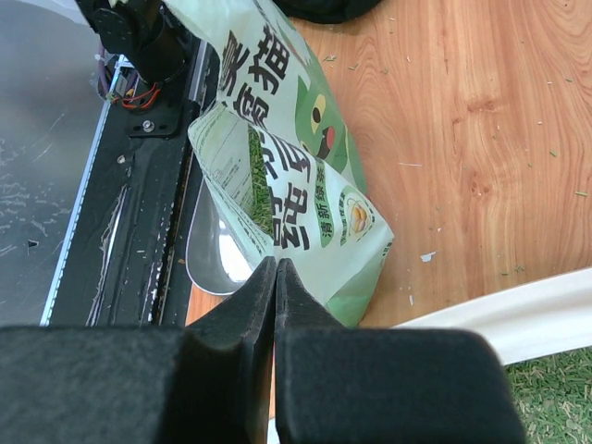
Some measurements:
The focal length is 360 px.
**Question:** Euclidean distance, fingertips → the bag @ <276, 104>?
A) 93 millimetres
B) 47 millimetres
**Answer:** A

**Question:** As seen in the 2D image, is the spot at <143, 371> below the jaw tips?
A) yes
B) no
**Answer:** A

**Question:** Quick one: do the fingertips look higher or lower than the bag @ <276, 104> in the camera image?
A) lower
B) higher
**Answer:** A

